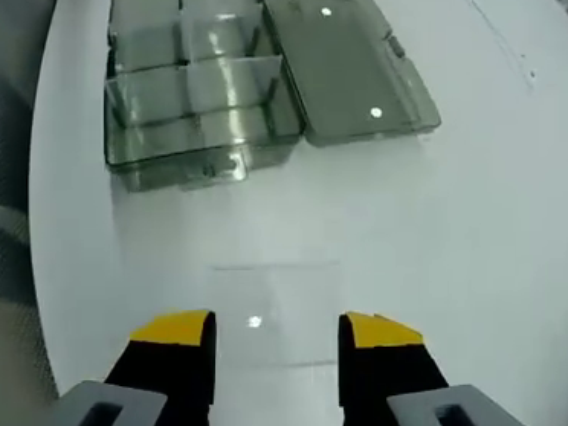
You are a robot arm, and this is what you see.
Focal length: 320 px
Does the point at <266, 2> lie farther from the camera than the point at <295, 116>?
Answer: Yes.
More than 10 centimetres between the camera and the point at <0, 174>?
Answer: Yes.
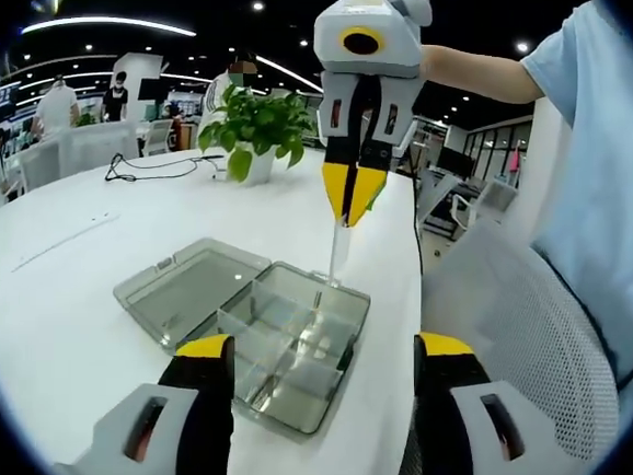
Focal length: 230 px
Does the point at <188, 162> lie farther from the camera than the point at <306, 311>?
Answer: Yes.
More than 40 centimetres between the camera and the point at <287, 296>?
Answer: No.
